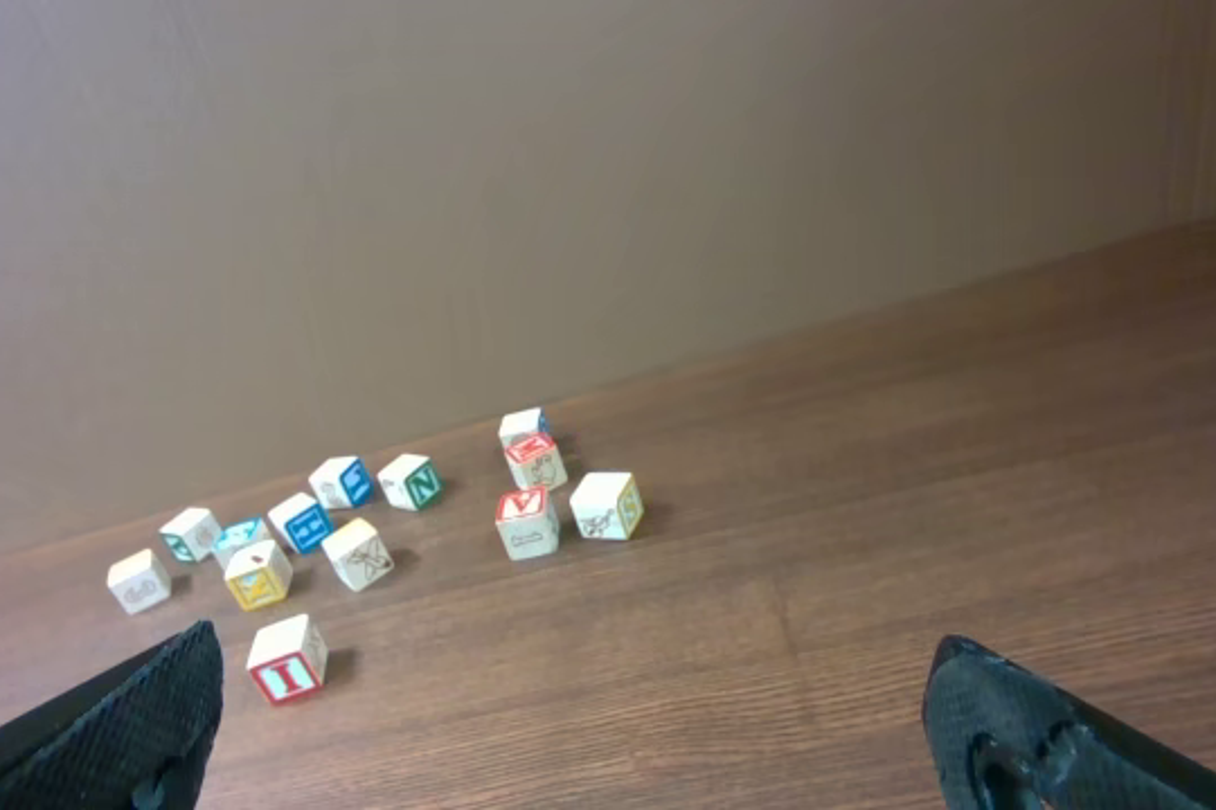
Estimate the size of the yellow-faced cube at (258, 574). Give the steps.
Physical span ≈ 3.9 cm
Endpoints: (249, 548), (269, 603)
Span in the image = √((269 − 249)² + (603 − 548)²) = 59 px
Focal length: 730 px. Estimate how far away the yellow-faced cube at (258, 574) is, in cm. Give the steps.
Depth = focal length × physical span / span in the image = 730 × 3.9 / 59 = 48.3 cm
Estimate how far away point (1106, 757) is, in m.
0.064
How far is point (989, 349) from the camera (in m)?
0.506
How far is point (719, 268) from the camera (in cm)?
60.1
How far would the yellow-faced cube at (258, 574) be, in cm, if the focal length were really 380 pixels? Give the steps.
Depth = focal length × physical span / span in the image = 380 × 3.9 / 59 = 25.1 cm
